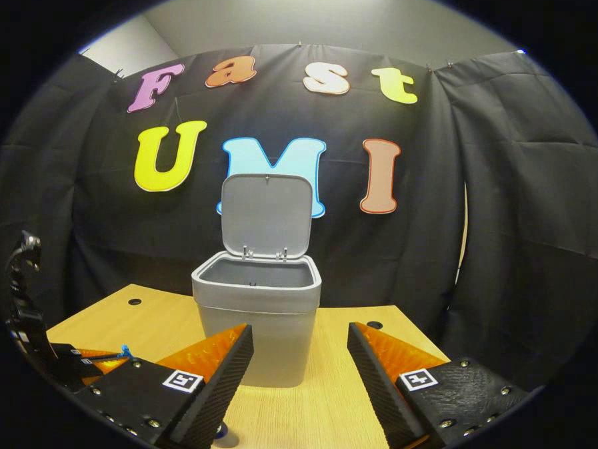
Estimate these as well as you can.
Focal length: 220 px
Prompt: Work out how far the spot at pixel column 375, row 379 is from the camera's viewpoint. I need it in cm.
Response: Roughly 7.3 cm from the viewpoint.

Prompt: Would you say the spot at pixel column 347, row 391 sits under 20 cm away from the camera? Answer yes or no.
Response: no

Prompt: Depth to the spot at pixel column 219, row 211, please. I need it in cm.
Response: I'd estimate 66.2 cm.

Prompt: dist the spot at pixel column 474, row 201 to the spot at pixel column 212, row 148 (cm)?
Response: It's about 95.4 cm.

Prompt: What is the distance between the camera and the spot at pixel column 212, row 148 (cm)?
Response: That's 64.7 cm.

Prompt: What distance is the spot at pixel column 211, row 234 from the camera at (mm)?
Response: Its depth is about 675 mm.

